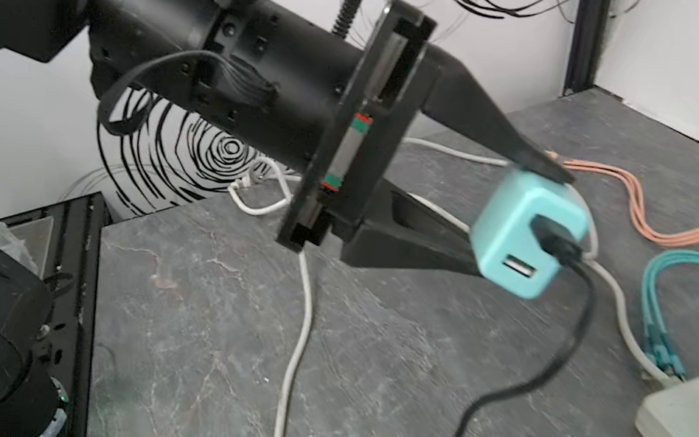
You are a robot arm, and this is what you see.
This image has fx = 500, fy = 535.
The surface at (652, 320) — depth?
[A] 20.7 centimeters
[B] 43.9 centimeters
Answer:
B
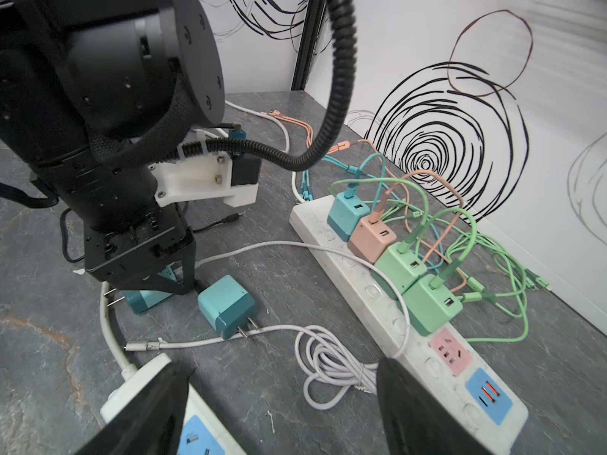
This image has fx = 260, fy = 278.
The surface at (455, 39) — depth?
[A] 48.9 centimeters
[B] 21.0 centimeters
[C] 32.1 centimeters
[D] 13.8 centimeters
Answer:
A
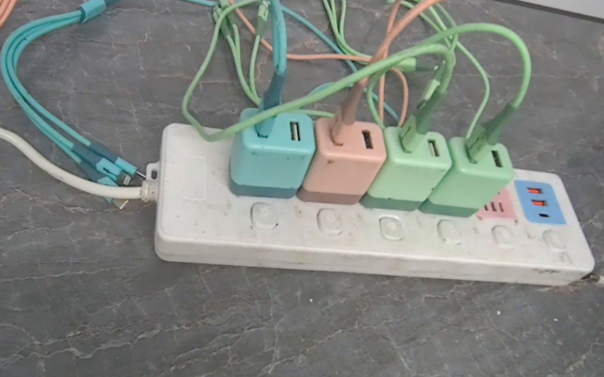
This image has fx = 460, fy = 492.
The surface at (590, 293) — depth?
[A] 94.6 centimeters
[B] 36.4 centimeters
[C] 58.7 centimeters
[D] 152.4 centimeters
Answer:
B
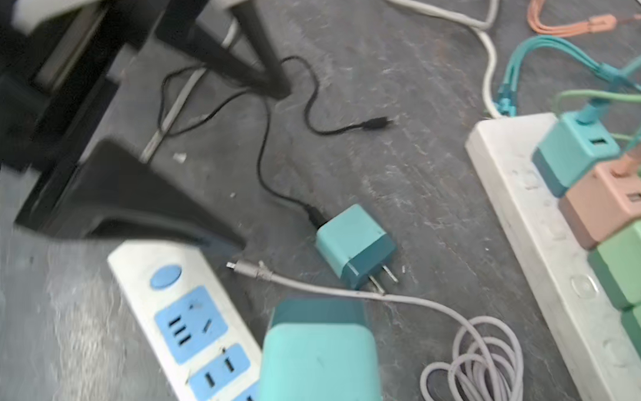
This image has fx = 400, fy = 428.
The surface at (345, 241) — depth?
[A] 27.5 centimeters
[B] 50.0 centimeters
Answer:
A
